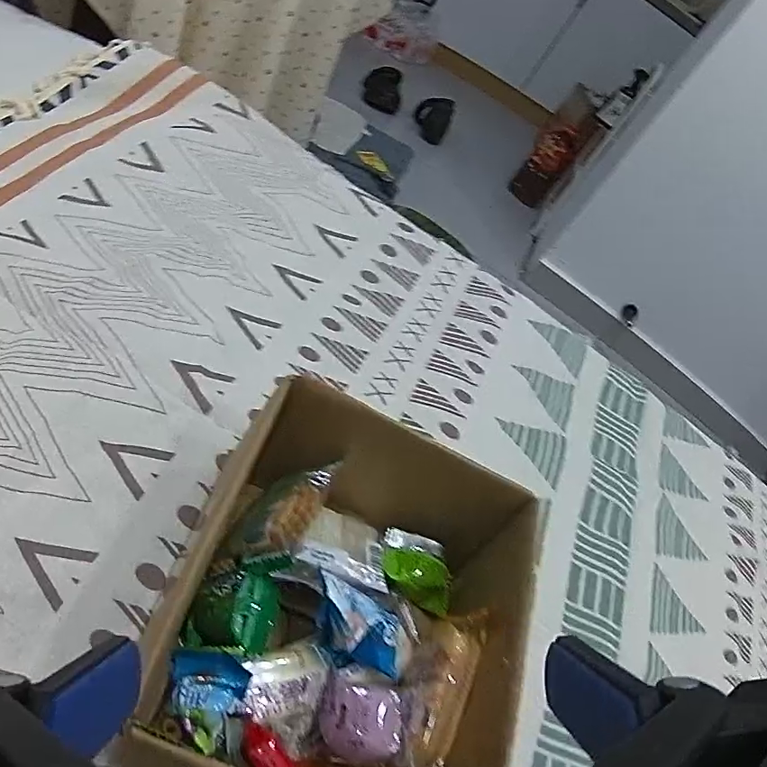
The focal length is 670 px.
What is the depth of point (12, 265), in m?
0.42
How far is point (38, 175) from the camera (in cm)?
48.1
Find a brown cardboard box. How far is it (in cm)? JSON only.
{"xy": [398, 478], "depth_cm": 36.3}
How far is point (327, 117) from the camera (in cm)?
160.5
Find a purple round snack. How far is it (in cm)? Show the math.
Position in the image: (359, 722)
Edges: (320, 708), (401, 734)
Span in pixels = √((401 − 320)² + (734 − 708)²) = 85 px
Actual span ≈ 3.8 cm
Distance from the camera = focal length × actual span / span in pixels = 670 × 3.8 / 85 = 30.0 cm
